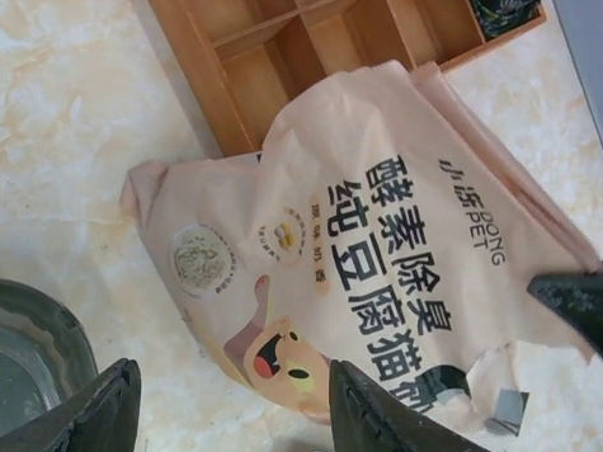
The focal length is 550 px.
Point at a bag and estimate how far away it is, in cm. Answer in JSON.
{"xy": [349, 246], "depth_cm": 29.4}
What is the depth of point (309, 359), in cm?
33.3
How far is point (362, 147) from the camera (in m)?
0.274
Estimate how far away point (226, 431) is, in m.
0.443
